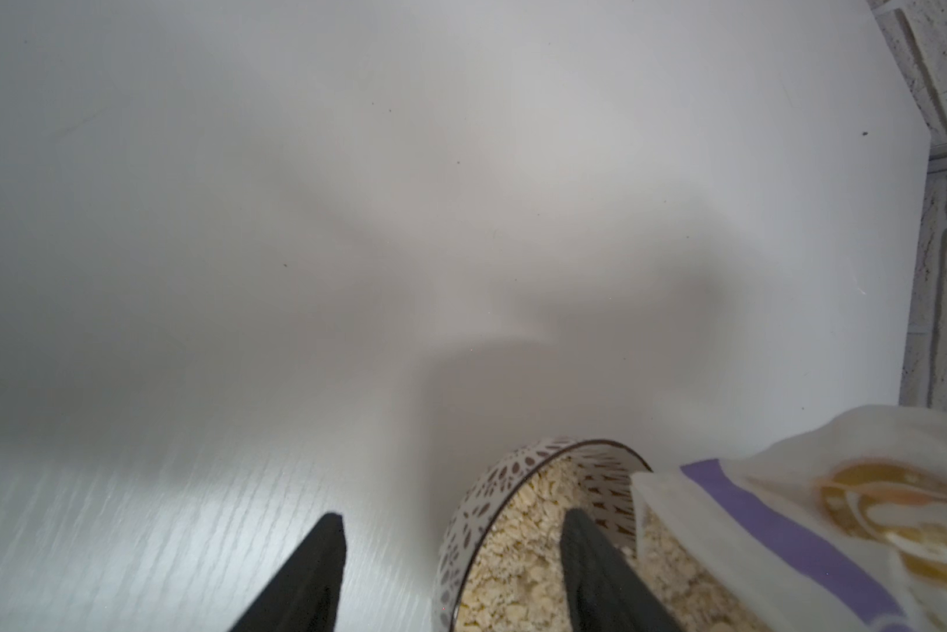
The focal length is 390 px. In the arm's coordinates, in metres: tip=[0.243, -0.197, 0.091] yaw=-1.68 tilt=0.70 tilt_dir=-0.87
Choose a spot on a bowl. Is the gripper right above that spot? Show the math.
Bowl: pixel (607, 458)
Where the gripper would land: (365, 430)
Error right in the picture ≈ 0.088 m
Error up in the picture ≈ -0.012 m
Picture right, in the arm's axes = (cos(yaw), sin(yaw)) = (cos(-1.68), sin(-1.68)) = (-0.109, -0.994)
Picture up, in the arm's axes = (-sin(yaw), cos(yaw)) = (0.994, -0.109)
Move = error right × picture right + error up × picture up = 0.088 × (-0.109, -0.994) + (-0.012) × (0.994, -0.109) = (-0.022, -0.086) m
New position = tip + move = (0.243, -0.197) + (-0.022, -0.086) = (0.221, -0.283) m
Distance to move = √((-0.022)² + (-0.086)²) = 0.089 m
Lined up (within 0.02 m)? 0.089 ≥ 0.02, so no
